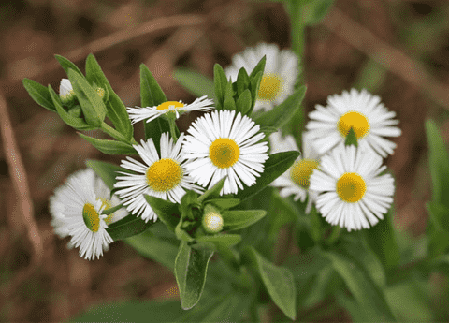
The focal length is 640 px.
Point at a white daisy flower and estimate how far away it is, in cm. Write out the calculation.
Pixel: (354, 118)
Edges: (310, 121), (397, 124)
Size in pixels = √((397 - 310)² + (124 - 121)²) = 87 px
Real size ≈ 2.1 cm
Depth = focal length · real size / size in pixels = 640 · 2.1 / 87 = 15.4 cm
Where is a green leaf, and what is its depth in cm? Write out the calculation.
Pixel: (112, 98)
Edges: (87, 56), (130, 138)
Size in pixels = √((130 - 87)² + (138 - 56)²) = 93 px
Real size ≈ 1.9 cm
Depth = focal length · real size / size in pixels = 640 · 1.9 / 93 = 13.1 cm
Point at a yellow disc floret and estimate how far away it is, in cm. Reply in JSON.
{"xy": [164, 175], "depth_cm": 12.5}
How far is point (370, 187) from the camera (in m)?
0.14
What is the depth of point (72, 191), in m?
0.13
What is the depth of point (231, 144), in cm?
12.8
